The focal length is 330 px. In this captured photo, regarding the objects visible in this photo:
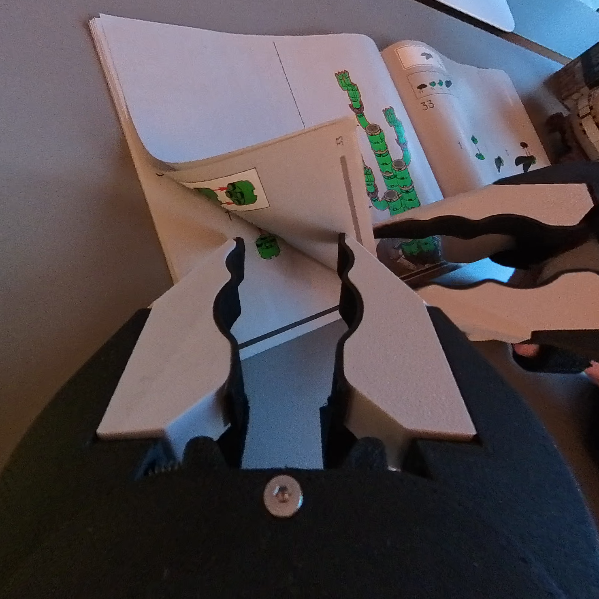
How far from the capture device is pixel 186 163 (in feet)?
0.420

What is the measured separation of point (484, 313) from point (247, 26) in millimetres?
211

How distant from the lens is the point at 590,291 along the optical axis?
139 millimetres

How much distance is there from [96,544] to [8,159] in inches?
5.59

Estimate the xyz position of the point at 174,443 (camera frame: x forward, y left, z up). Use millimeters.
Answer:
(67, 25, -28)

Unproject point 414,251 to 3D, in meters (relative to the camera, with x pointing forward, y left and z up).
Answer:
(0.207, -0.073, 0.033)

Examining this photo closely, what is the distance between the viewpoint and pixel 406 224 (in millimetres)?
162

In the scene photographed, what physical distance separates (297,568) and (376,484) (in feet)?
0.052

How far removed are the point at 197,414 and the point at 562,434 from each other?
275 millimetres

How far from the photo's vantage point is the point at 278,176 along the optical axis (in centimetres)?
12.7

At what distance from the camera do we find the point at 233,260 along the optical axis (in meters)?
0.118

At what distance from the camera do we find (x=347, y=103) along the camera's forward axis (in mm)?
206

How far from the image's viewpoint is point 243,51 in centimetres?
17.9

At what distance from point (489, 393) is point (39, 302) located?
0.473 feet

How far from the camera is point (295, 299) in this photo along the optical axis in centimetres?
16.5

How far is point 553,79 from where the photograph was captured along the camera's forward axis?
1.249 feet

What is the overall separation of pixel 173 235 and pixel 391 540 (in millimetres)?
133

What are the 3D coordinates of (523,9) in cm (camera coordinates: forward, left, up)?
(39.0, -28.8, 37.6)
